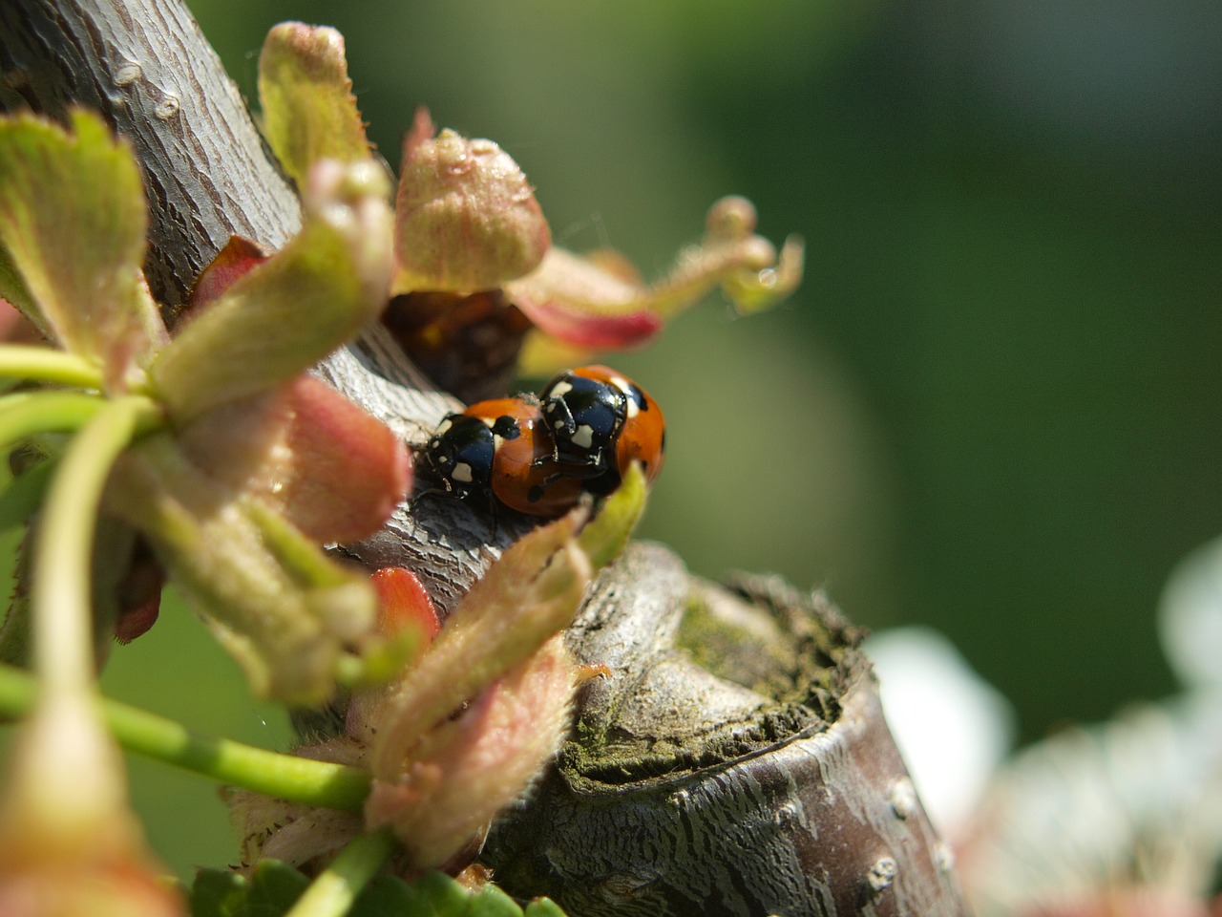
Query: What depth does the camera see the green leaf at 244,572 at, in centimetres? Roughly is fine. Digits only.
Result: 6
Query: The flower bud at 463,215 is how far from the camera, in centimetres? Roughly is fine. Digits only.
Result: 8
